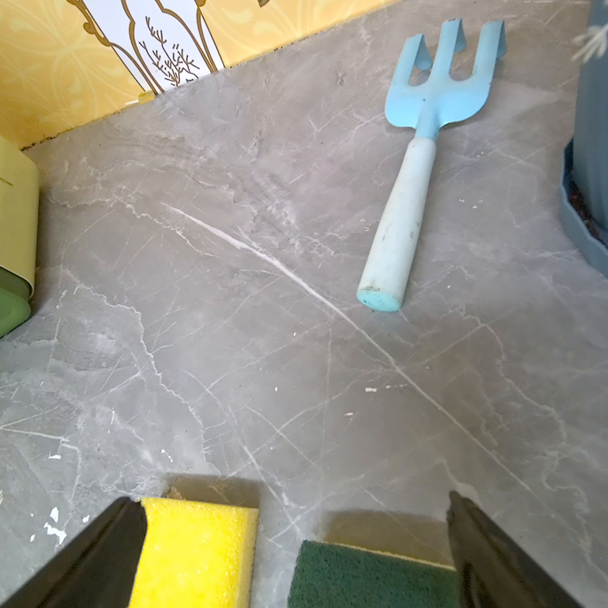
Relative to the end effector, the blue garden fork falls on the right.
The planar move that aligns the end effector with the yellow sponge at (195, 566) is 4.6 cm to the left and 10.0 cm down.
Along the tool axis, the yellow sponge at (195, 566) sits beyond the tool tip by 4.5 cm.
